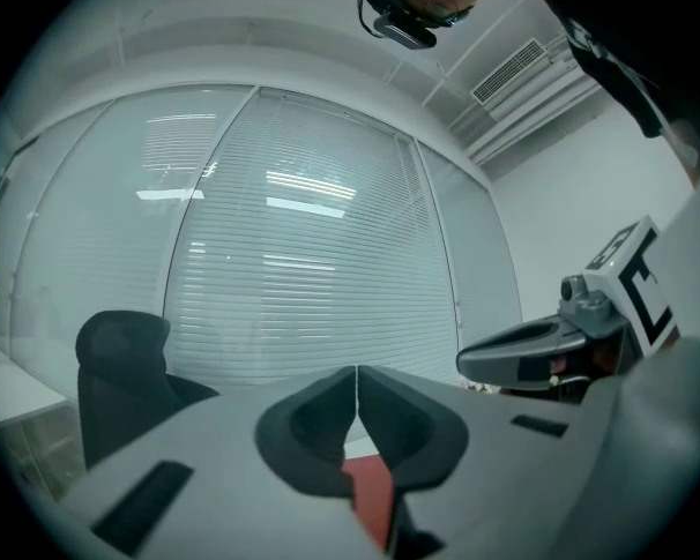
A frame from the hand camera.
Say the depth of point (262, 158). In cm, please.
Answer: About 52 cm
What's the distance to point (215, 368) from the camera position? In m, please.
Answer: About 0.35 m
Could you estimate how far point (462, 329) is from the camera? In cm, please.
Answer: About 71 cm
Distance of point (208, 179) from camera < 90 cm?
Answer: Yep
